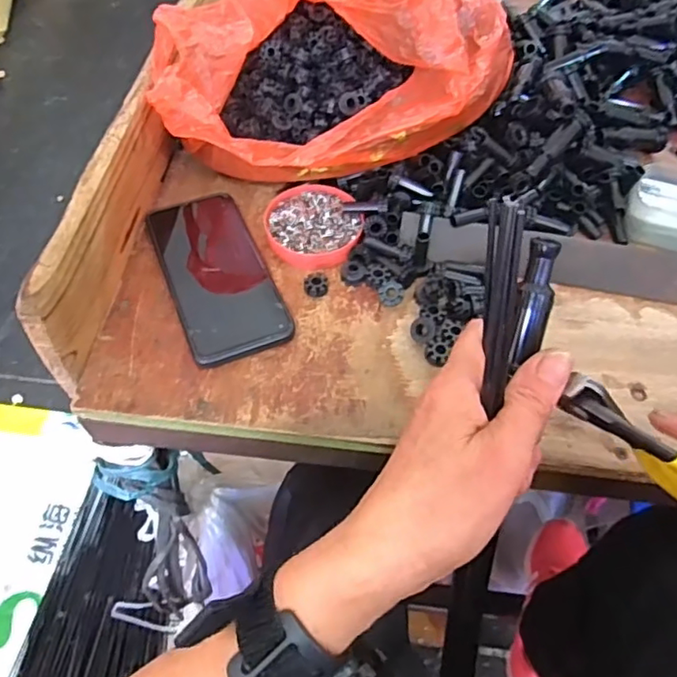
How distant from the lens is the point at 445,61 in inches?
17.20

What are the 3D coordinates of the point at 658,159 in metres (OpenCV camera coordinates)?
(0.307, -0.174, 0.561)

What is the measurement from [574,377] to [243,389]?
219mm

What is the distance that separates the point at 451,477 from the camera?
240 mm

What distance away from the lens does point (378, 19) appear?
0.435 m

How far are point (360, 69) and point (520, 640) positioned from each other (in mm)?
736

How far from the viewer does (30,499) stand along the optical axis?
1.116 meters

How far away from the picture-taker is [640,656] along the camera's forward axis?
0.449 meters

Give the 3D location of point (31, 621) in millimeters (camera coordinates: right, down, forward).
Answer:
(-555, 509, 1036)

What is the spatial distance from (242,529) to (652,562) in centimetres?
38.4

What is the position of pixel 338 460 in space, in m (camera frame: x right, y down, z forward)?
(-0.001, 0.084, 0.401)

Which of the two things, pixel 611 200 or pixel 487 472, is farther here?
pixel 611 200

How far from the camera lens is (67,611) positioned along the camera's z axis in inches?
39.32

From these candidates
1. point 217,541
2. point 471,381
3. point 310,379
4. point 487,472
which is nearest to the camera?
point 487,472

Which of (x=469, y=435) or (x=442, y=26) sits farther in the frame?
(x=442, y=26)

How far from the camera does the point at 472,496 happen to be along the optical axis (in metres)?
0.236

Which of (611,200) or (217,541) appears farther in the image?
(217,541)

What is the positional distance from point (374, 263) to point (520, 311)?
0.201m

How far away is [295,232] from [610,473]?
0.935 ft

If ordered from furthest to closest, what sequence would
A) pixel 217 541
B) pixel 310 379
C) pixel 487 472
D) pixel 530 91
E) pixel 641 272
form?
pixel 217 541, pixel 530 91, pixel 641 272, pixel 310 379, pixel 487 472

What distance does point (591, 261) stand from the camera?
1.493ft

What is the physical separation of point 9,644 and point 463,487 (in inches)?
43.55

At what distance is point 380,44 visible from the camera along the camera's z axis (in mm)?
447
